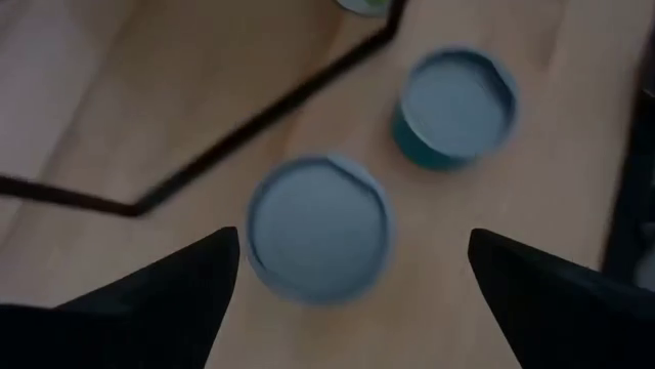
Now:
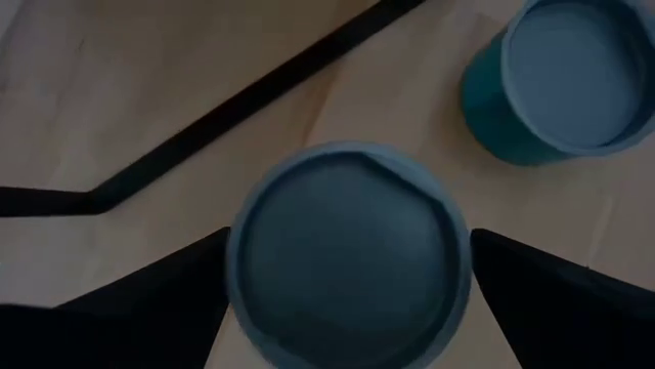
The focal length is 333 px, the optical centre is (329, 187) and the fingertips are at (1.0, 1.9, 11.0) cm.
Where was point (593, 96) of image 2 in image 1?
[476, 117]
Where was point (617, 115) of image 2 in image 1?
[494, 127]
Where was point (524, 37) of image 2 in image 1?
[420, 85]
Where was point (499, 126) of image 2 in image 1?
[412, 143]
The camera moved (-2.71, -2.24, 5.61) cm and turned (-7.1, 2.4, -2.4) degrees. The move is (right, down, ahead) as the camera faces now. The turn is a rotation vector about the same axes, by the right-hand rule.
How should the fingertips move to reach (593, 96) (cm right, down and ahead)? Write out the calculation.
In image 1: (476, 117)
Lens distortion: small
With the camera's turn undone = (476, 117) rotated by (7.1, -2.4, 2.4) degrees = (468, 80)
Shift in x = 468 - 593 = -125 px
Pixels from centre = 468 - 329 = 139 px
Depth = (focal length * move right - pixels from centre * move ahead) / shift = (333 * (-2.71) - 139 * 5.61) / (-125) = (-902.43 - 779.79) / (-125) = -1682.22 / (-125) = 13.5 cm
Right of the camera ~ 10.9 cm
Down from the camera ~ -3.7 cm
Offset = (right, down, depth) - fingertips = (10.9, -3.7, 13.5) - (1.0, 1.9, 11.0) = (9.9, -5.6, 2.5) cm
If I closed now, would that point be between the fingertips? no
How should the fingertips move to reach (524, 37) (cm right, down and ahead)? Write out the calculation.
In image 1: (420, 85)
Lens distortion: small
With the camera's turn undone = (420, 85) rotated by (7.1, -2.4, 2.4) degrees = (414, 43)
Shift in x = 414 - 524 = -110 px
Pixels from centre = 414 - 329 = 85 px
Depth = (focal length * move right - pixels from centre * move ahead) / shift = (333 * (-2.71) - 85 * 5.61) / (-110) = (-902.43 - 476.85) / (-110) = -1379.28 / (-110) = 12.5 cm
Right of the camera = (x - centre x) * depth / focal length = (524 - 329) * 12.5 / 333 = 7.3 cm
Down from the camera = (y - centre y) * depth / focal length = (37 - 187) * 12.5 / 333 = -5.6 cm
Offset = (right, down, depth) - fingertips = (7.3, -5.6, 12.5) - (1.0, 1.9, 11.0) = (6.3, -7.5, 1.5) cm
If I closed now, would that point be between the fingertips? no
